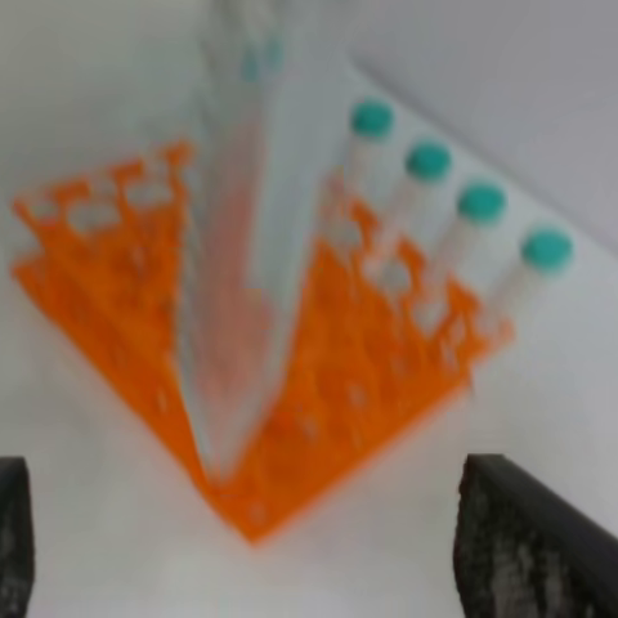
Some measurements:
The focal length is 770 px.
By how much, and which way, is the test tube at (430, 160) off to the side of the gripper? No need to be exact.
Right 10 centimetres
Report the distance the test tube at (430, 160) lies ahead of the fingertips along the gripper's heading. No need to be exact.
27 centimetres
